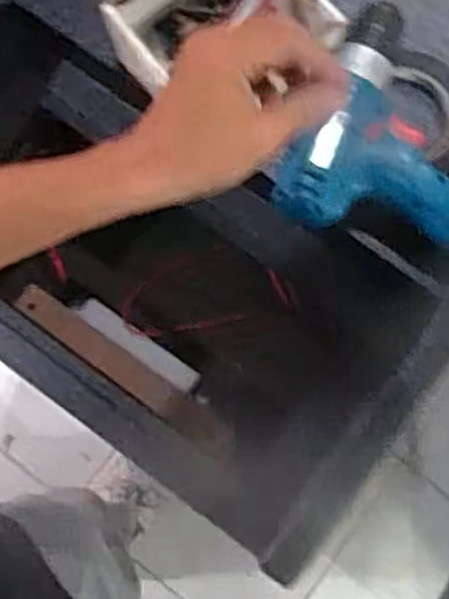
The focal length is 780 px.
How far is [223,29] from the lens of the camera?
42.3cm

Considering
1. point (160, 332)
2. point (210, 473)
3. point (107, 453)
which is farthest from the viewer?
point (107, 453)

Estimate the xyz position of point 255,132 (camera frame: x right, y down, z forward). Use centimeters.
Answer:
(1.8, -9.4, 43.3)

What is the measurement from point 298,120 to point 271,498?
0.345 metres

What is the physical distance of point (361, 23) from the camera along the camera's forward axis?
1.939ft

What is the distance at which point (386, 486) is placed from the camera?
1336 mm

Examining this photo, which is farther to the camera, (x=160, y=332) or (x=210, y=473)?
(x=160, y=332)

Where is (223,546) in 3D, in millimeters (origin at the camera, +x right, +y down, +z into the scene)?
(1, 413, 1341)

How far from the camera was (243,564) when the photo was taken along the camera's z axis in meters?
1.334

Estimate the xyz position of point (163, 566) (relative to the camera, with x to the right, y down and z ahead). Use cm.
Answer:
(-9.8, 44.2, 134.0)

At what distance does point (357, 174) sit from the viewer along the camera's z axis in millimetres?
575

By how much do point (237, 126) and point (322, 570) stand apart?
1072mm

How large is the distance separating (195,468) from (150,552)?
2.371 feet

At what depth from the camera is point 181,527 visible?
1.356 metres

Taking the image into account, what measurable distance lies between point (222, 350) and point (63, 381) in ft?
0.622

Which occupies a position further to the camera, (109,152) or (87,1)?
(87,1)

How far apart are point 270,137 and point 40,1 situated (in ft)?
1.025

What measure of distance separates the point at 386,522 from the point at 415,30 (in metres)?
0.919

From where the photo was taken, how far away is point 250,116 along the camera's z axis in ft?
1.417

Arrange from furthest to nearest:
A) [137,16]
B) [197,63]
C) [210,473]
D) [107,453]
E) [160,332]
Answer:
[107,453]
[160,332]
[210,473]
[137,16]
[197,63]

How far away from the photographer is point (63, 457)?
4.388ft

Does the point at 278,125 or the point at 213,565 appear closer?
the point at 278,125

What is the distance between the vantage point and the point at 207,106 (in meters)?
0.431
